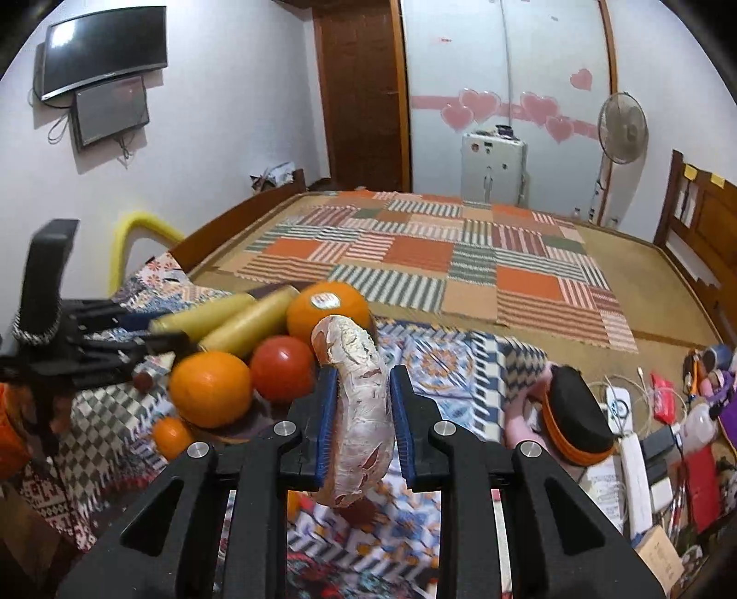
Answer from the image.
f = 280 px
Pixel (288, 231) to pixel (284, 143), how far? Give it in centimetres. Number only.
160.0

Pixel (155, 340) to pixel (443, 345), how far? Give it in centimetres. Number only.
24.7

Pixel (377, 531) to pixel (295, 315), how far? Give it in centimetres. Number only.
16.3

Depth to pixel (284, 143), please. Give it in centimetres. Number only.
207.3

